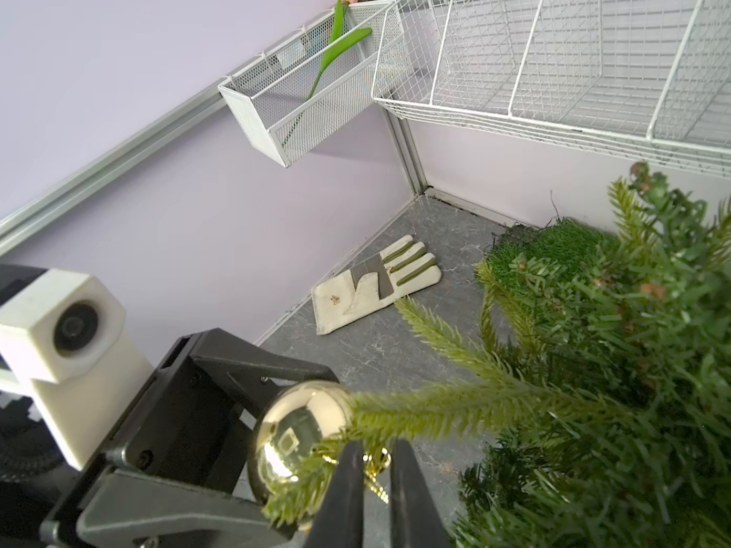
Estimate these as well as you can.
How much more forward travel do the fingers need to be level with the small tree near [676, 391]? Reply in plain English. Roughly 2.9 cm.
am I lined up on the small tree near [676, 391] to within 5 cm No.
